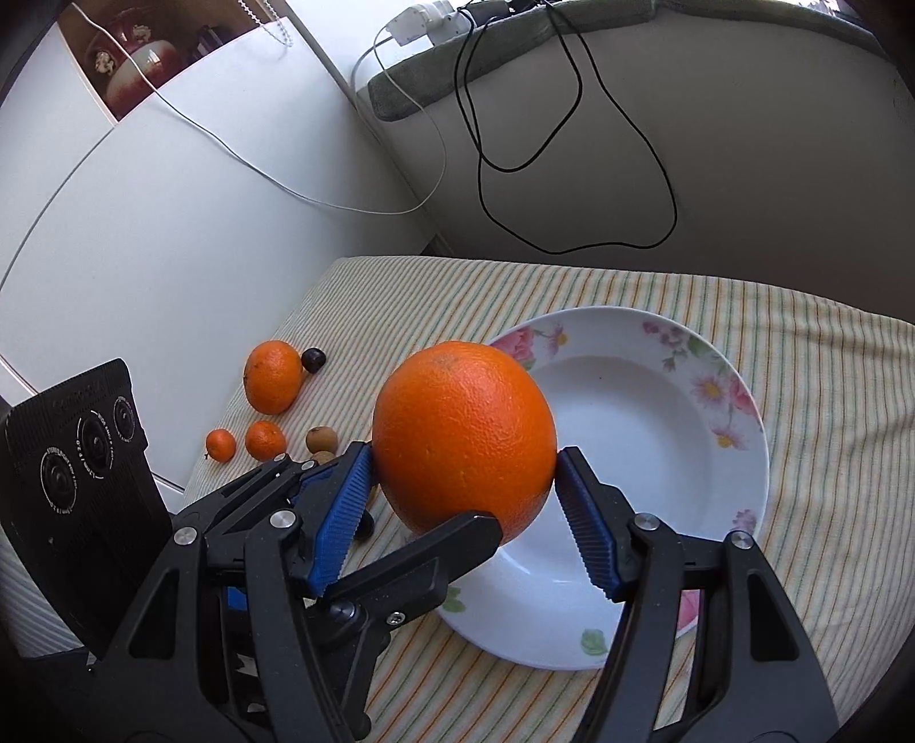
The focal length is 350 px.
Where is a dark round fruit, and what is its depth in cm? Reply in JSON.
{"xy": [313, 360], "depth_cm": 32.5}
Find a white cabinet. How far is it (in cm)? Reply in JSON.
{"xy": [172, 229], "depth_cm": 30.1}
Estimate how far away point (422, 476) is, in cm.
9.7
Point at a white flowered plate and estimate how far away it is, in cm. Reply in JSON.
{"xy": [738, 400], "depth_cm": 11.9}
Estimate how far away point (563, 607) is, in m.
0.12
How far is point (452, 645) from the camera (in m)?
0.14
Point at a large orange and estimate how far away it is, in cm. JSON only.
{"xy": [458, 412], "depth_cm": 9.8}
